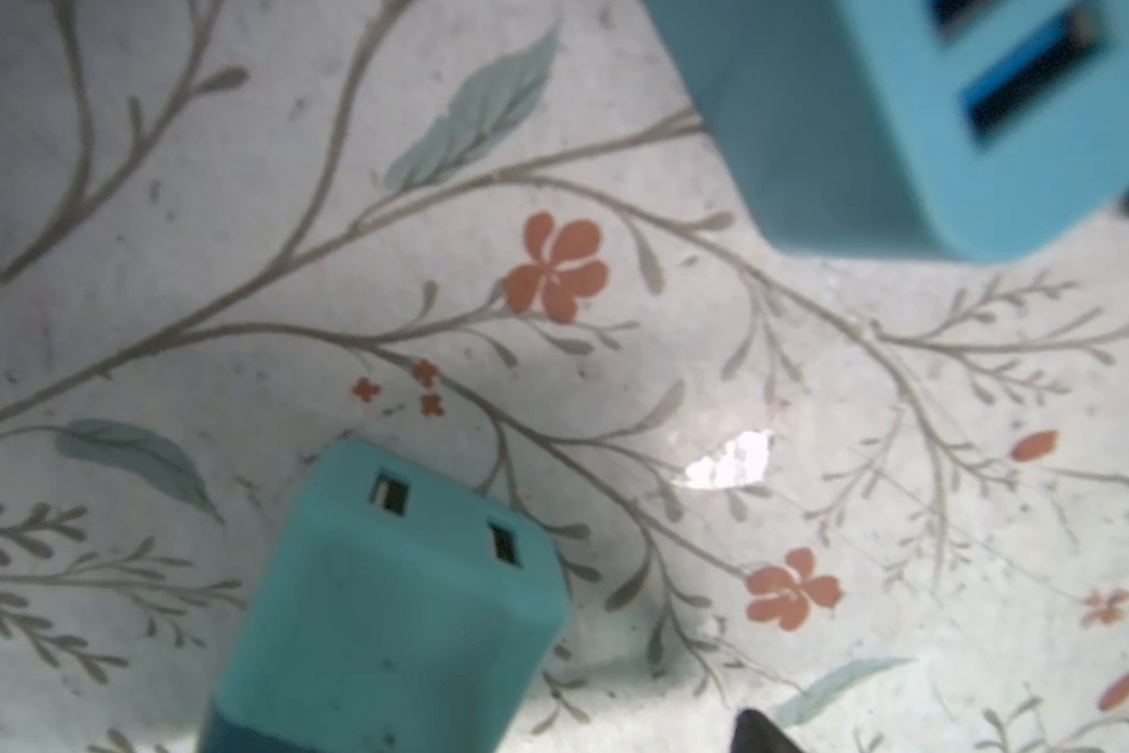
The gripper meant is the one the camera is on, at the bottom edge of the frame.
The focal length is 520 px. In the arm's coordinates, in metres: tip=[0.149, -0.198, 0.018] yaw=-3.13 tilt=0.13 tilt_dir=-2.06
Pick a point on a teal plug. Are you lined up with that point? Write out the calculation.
Teal plug: pixel (385, 656)
Where the gripper would land: (493, 692)
Gap right in the image ≈ -0.016 m
Gap up in the image ≈ 0.033 m
Image right, in the arm's axes = (cos(yaw), sin(yaw)) = (cos(-3.13), sin(-3.13)) = (-1.000, -0.012)
Image up, in the arm's axes = (-sin(yaw), cos(yaw)) = (0.012, -1.000)
Move = gap right × image right + gap up × image up = -0.016 × (-1.000, -0.012) + 0.033 × (0.012, -1.000) = (0.016, -0.033) m
Target = tip + move = (0.149, -0.198) + (0.016, -0.033) = (0.165, -0.231) m
Distance to move = √(0.016² + (-0.033)²) = 0.037 m
Lined up (within 0.02 m)? 0.037 ≥ 0.02, so no
